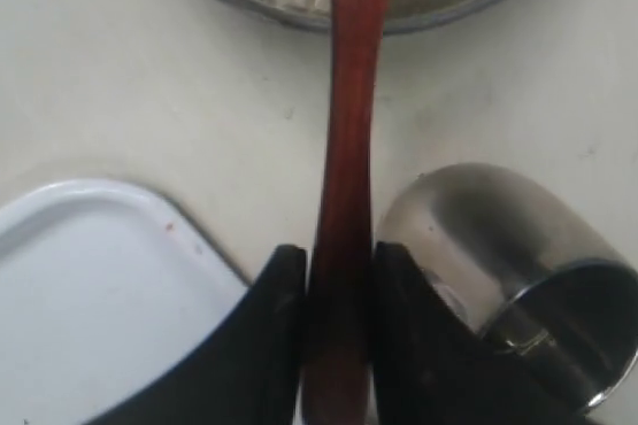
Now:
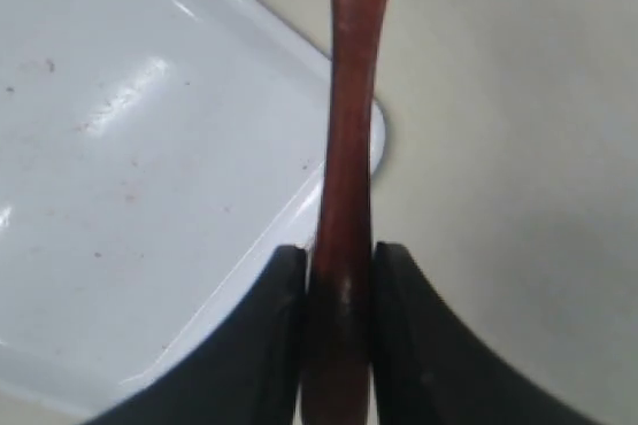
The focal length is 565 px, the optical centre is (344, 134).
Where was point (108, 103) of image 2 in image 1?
out of view
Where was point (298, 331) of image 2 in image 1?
on the gripper
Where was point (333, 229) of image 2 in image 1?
moved
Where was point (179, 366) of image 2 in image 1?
on the gripper
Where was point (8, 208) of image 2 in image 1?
out of view
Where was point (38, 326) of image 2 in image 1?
out of view
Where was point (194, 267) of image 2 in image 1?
out of view
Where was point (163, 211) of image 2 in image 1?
out of view
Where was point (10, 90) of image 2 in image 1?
out of view
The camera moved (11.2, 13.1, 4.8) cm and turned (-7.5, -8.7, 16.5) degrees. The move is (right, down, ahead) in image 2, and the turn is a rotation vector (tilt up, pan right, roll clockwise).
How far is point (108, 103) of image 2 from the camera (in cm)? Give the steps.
Match in image 1: out of view, so can't triangulate
Estimated depth ≈ 21.6 cm
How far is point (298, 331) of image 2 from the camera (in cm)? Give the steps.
Match in image 1: it moves with the camera, so can't triangulate
Estimated depth ≈ 9.5 cm
